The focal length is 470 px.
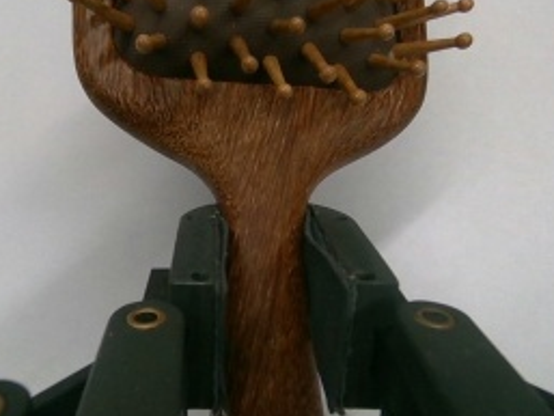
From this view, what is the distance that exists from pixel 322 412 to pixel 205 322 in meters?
0.031

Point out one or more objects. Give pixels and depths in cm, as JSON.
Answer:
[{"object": "wooden hairbrush", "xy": [259, 121], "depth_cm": 9.3}]

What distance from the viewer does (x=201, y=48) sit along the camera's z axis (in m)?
0.091

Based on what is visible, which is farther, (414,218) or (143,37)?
(414,218)

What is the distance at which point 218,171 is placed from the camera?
0.092 meters

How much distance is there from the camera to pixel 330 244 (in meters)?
0.087

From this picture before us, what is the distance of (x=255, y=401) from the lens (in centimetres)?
8.3

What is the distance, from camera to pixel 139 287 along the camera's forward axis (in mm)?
144

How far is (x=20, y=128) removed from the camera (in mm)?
172

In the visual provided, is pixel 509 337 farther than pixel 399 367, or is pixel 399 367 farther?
pixel 509 337

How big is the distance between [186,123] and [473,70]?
0.150 metres

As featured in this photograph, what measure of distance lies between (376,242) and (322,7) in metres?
0.085

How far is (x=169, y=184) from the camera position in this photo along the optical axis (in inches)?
6.43

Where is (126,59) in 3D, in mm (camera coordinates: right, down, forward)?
(-30, -29, 90)

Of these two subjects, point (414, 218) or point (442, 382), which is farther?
point (414, 218)

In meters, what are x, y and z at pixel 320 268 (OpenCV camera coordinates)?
(0.007, 0.011, 0.085)

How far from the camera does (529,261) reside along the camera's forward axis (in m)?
0.159

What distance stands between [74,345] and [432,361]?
0.109 metres
